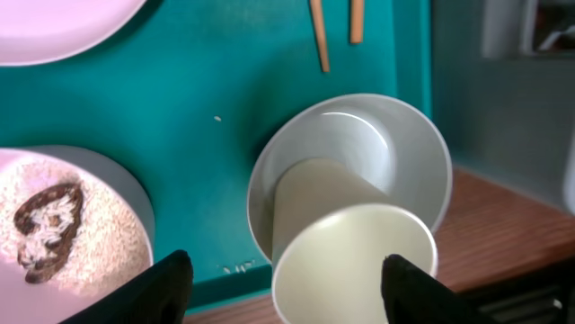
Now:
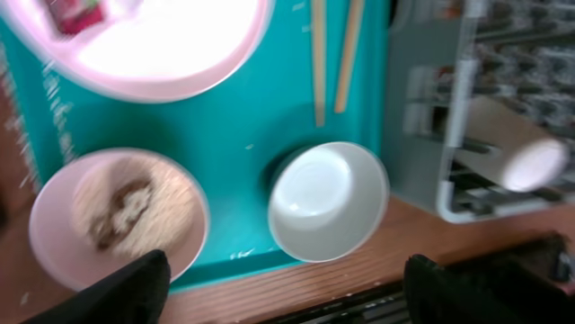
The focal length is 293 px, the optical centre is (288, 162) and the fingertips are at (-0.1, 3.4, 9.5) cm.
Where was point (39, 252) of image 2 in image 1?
out of view
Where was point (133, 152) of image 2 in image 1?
[20, 155]
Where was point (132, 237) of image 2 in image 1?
[74, 261]
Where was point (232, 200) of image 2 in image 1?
[210, 199]
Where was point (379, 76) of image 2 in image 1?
out of view
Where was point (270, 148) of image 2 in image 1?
[254, 116]
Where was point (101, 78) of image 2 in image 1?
out of view
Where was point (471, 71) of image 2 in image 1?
out of view
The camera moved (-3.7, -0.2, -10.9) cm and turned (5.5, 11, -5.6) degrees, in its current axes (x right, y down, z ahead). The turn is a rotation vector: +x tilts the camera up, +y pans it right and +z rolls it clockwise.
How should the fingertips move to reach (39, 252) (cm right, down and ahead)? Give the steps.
Match in image 1: out of view, so can't triangulate
Estimated depth ≈ 21.1 cm
Right of the camera ≈ -18.1 cm
Down from the camera ≈ 6.5 cm
Offset = (right, down, depth) − fingertips = (-18.1, 6.5, 21.1) − (-0.1, 3.4, 9.5) = (-18.0, 3.1, 11.6) cm
Between the fingers? no
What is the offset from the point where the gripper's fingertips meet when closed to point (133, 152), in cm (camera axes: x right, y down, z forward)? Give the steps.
Match in image 1: (20, 155)
Lens distortion: small
Corrected for the turn = (20, 155) rotated by (-5.5, -11, 5.6) degrees = (-105, 149)
Shift in x = -105 − 133 = -238 px
Pixels from centre = -105 − 288 = -393 px
Depth = (focal length × move right − pixels from centre × move ahead) ÷ shift = (293 × (-3.7) − (-393) × (-10.9)) ÷ (-238) = (-1084.1 − 4283.7) ÷ (-238) = -5367.8 ÷ (-238) = 22.6 cm
Right of the camera = (x − centre x) × depth ÷ focal length = (133 − 288) × 22.6 ÷ 293 = -12.0 cm
Down from the camera = (y − centre y) × depth ÷ focal length = (152 − 162) × 22.6 ÷ 293 = -0.8 cm
Offset = (right, down, depth) − fingertips = (-12.0, -0.8, 22.6) − (-0.1, 3.4, 9.5) = (-11.9, -4.2, 13.1) cm
Between the fingers? no
